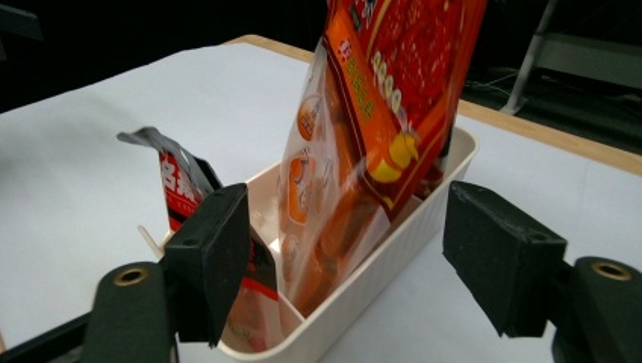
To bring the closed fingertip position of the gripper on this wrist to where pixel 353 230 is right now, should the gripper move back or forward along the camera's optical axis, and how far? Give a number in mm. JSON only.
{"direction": "forward", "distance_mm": 43}

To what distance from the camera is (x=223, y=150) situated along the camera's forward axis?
0.411 meters

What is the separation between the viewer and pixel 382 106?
0.468 ft

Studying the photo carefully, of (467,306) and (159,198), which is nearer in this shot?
(467,306)

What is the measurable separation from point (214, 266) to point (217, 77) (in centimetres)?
55.7

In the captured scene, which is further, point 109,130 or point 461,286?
point 109,130

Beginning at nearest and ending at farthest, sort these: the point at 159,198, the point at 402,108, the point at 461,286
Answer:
1. the point at 402,108
2. the point at 461,286
3. the point at 159,198

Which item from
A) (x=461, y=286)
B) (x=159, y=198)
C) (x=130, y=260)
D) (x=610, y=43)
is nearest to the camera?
(x=461, y=286)

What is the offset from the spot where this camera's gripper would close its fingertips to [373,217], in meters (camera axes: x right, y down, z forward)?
(0.013, 0.008, 0.027)

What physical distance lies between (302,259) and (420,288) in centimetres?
11.2

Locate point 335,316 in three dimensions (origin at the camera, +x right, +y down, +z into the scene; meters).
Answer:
(0.008, 0.077, 0.187)

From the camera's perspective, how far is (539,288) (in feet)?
0.222

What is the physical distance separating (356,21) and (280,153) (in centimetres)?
23.7

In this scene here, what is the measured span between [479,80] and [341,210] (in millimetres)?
2000

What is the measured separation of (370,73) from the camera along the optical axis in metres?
0.158

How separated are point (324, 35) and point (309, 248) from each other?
5.81 inches

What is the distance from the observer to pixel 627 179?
1.140ft

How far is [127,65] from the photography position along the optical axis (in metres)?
1.156

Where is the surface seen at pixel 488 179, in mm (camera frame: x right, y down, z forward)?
(181, -2, 355)

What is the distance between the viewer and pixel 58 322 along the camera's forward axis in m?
0.256

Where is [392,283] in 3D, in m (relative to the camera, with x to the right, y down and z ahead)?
(0.059, 0.083, 0.268)

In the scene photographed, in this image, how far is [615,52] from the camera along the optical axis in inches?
51.30

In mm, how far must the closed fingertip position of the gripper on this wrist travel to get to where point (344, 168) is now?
54

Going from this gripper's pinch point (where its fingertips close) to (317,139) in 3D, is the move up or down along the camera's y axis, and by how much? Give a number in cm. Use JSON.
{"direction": "up", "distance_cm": 3.4}

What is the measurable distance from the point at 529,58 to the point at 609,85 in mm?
594

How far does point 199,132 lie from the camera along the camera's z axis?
1.454 feet

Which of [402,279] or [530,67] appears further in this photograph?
[530,67]
